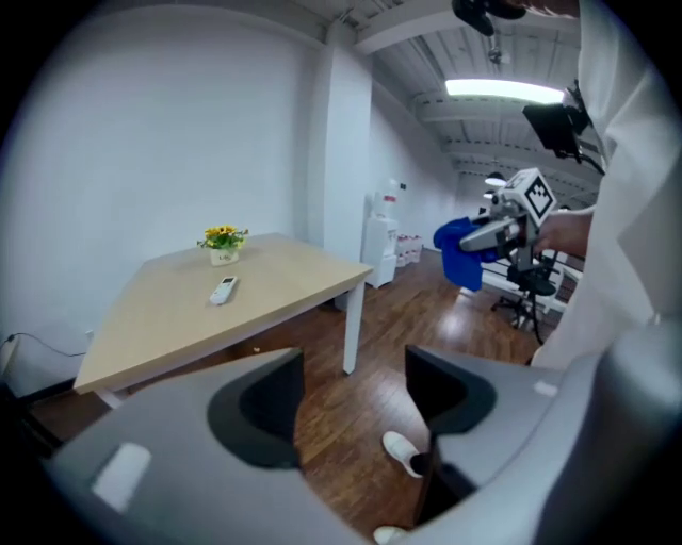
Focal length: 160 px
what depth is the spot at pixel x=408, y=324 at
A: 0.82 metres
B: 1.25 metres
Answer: B: 1.25 metres
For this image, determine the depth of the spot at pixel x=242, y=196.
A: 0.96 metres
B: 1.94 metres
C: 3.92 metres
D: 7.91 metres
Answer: A: 0.96 metres
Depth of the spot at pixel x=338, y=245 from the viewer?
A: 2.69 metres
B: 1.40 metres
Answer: B: 1.40 metres
